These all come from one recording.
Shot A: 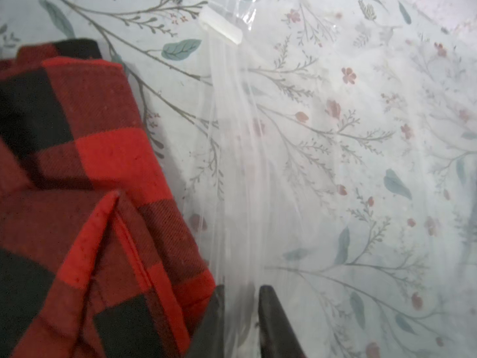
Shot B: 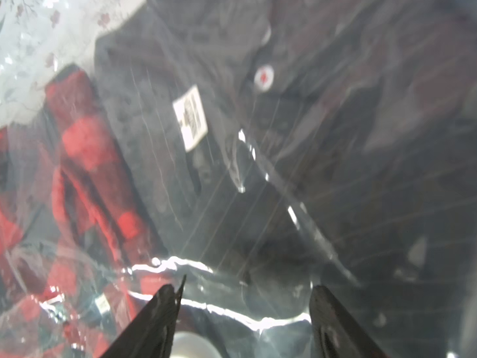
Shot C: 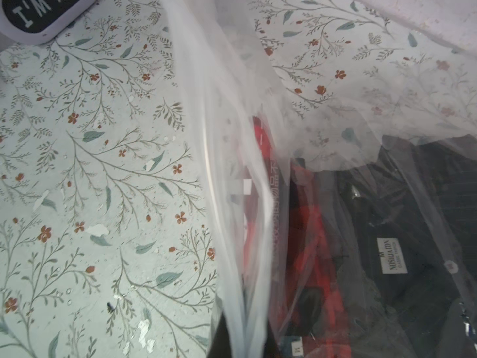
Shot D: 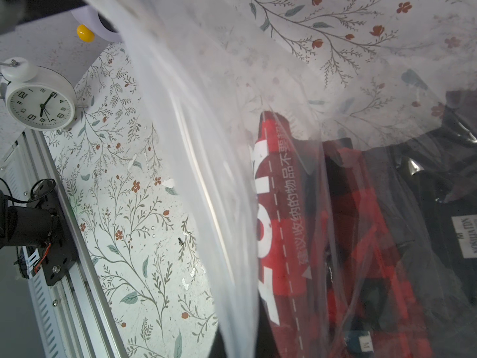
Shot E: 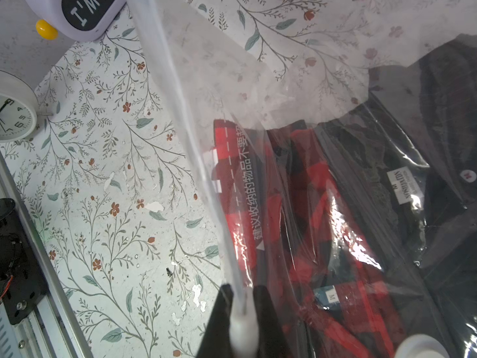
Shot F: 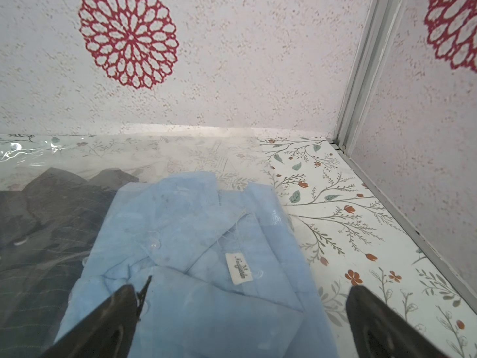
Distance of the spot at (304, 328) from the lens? approx. 175 millimetres
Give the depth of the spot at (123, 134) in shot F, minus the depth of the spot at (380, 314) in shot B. 348 millimetres
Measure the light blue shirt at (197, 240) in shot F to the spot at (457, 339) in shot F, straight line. approx. 246 millimetres
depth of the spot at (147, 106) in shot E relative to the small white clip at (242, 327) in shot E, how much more approx. 299 millimetres
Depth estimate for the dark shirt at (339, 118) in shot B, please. approx. 123 millimetres
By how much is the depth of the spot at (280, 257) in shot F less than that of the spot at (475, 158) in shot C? 37 millimetres
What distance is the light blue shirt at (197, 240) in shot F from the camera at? approx. 224 millimetres
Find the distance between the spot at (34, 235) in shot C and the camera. approx. 292 millimetres
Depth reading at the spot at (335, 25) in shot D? approx. 306 millimetres
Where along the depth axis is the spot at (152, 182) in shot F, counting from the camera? approx. 341 millimetres
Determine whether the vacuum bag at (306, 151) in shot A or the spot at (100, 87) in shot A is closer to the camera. the spot at (100, 87) in shot A
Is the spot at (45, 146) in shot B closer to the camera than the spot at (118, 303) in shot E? yes
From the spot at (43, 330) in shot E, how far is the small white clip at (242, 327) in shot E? approx. 427 millimetres
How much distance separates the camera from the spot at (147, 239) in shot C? approx. 275 millimetres
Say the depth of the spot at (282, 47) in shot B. approx. 136 millimetres
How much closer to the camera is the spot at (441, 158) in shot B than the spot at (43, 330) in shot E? 230 millimetres
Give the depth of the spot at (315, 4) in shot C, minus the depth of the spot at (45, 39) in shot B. 142 millimetres
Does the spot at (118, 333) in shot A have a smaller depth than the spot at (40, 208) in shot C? yes
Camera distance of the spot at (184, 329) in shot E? approx. 275 millimetres
